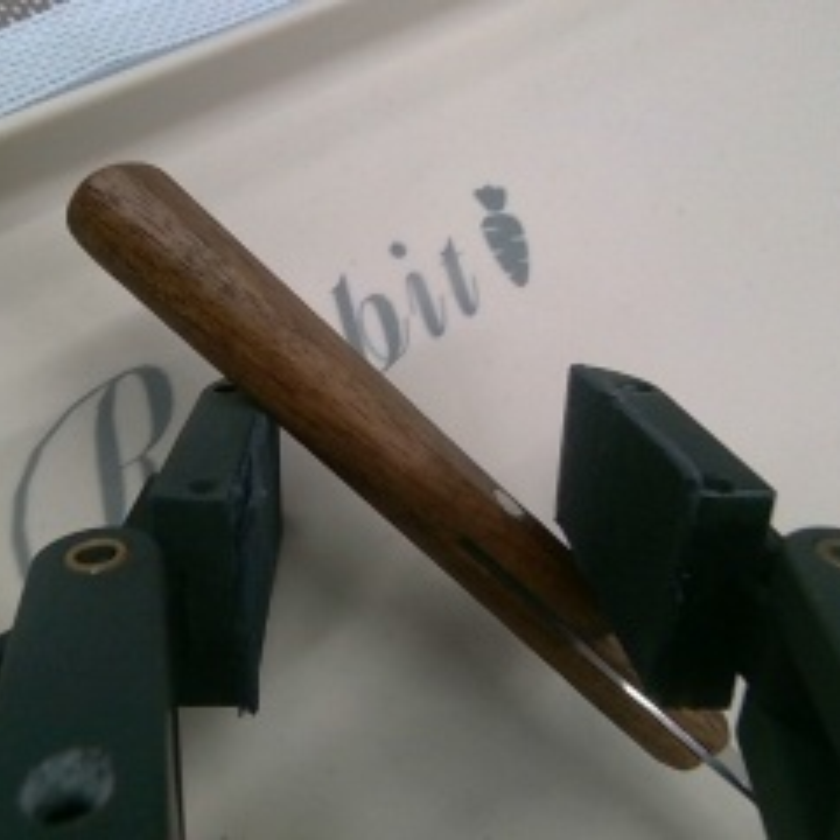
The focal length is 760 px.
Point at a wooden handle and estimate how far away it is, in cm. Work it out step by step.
Location: (306, 351)
Opposite edges: (87, 177), (704, 747)
Size in the image = sqrt((704 - 87)^2 + (747 - 177)^2) = 840 px
True size: about 9.4 cm
Distance from the camera = focal length * true size / size in the image = 760 * 9.4 / 840 = 8.5 cm
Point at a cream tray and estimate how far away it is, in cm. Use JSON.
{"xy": [831, 264], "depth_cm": 15.9}
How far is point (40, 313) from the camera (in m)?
0.110
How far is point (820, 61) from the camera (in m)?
0.179
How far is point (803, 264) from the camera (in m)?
0.156
